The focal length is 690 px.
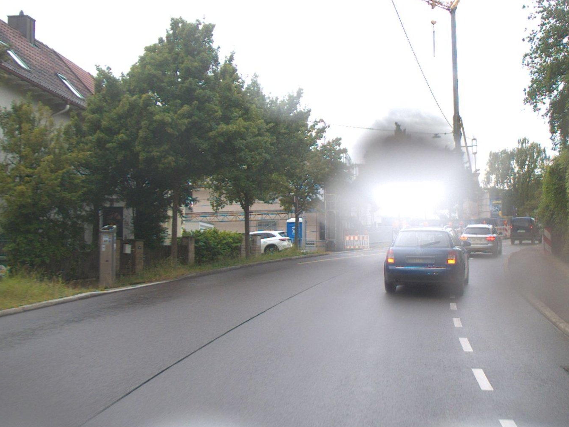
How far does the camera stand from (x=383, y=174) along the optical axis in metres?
51.3

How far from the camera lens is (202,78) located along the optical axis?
2142cm

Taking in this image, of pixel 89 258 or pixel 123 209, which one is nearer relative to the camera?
pixel 89 258

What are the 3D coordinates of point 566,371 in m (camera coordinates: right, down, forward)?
(3.03, 1.62, 7.16)

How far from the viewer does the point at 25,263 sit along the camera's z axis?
67.6 feet

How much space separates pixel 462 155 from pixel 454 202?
13.8 ft

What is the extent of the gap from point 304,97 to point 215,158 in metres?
8.61

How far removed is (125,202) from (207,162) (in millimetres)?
3814

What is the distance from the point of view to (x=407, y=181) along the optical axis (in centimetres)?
4929

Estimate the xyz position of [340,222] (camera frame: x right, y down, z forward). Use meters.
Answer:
(4.76, 0.75, 58.23)

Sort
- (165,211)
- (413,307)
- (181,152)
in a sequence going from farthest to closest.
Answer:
(165,211) → (181,152) → (413,307)

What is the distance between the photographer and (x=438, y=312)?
11971 millimetres

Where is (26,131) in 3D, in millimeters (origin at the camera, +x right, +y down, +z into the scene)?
(-7348, -2230, 20219)

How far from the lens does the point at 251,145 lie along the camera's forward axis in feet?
71.8

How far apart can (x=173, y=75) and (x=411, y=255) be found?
10506 mm

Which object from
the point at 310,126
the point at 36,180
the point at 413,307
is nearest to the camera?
the point at 413,307

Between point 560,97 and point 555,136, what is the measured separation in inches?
47.5

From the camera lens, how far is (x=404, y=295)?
1471cm

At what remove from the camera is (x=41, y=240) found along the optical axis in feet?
69.5

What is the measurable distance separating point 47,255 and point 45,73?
10147 mm

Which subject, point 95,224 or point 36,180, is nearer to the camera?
point 36,180

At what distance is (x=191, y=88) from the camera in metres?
20.6

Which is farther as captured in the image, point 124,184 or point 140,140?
point 124,184
